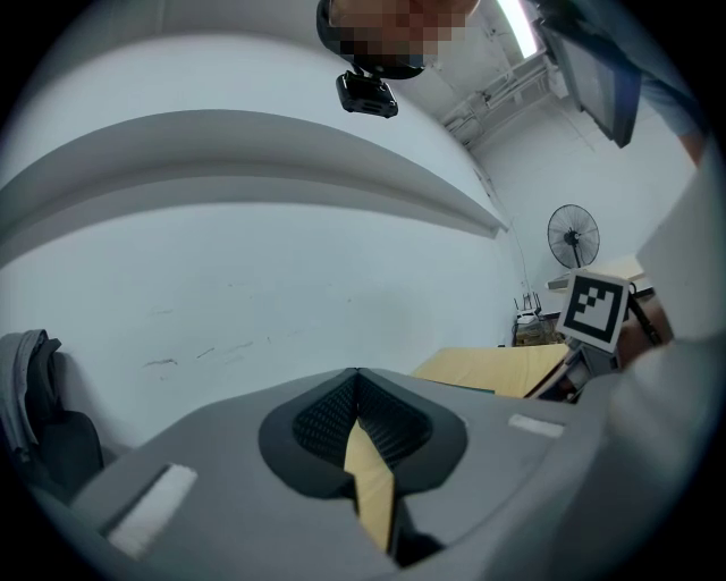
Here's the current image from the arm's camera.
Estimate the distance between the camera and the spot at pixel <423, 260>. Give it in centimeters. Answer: Around 68.0 centimeters.
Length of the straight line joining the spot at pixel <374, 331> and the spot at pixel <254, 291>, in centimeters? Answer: Around 31.9 centimeters.
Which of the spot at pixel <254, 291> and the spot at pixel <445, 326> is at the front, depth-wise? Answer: The spot at pixel <254, 291>.
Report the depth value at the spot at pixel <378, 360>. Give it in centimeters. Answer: Around 44.8 centimeters.
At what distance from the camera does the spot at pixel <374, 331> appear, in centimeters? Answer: Around 46.6 centimeters.
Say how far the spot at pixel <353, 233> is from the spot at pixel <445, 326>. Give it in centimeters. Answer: Around 52.0 centimeters.
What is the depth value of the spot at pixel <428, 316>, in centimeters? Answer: Around 61.1 centimeters.
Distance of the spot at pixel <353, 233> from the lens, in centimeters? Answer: Around 50.8 centimeters.
